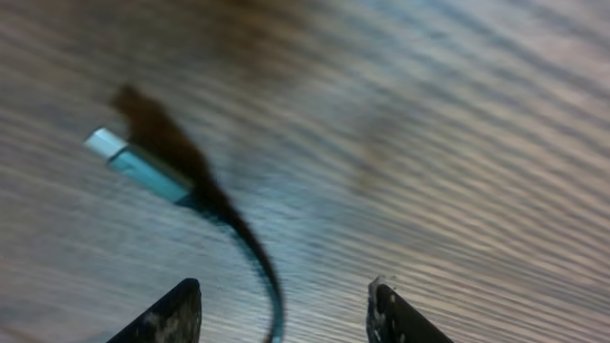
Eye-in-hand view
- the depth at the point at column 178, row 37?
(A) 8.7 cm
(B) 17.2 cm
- (A) 8.7 cm
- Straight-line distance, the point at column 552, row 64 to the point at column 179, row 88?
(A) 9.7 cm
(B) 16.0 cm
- (A) 9.7 cm
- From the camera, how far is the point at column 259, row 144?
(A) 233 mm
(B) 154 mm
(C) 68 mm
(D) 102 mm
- (D) 102 mm
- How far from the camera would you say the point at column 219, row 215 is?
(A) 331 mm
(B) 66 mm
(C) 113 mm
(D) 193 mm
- (C) 113 mm
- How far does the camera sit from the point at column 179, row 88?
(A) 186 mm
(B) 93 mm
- (B) 93 mm
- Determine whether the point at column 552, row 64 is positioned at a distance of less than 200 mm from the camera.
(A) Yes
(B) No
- (A) Yes
